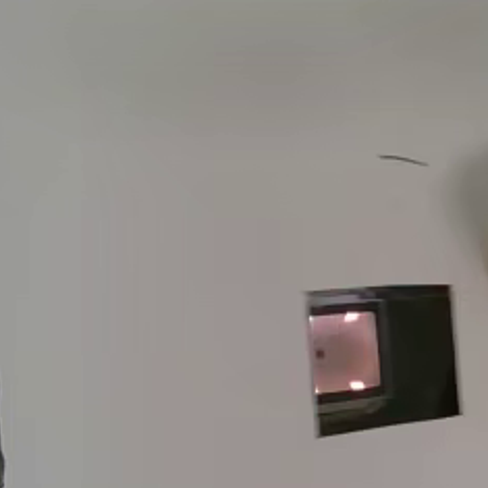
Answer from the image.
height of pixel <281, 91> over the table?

0.0 cm

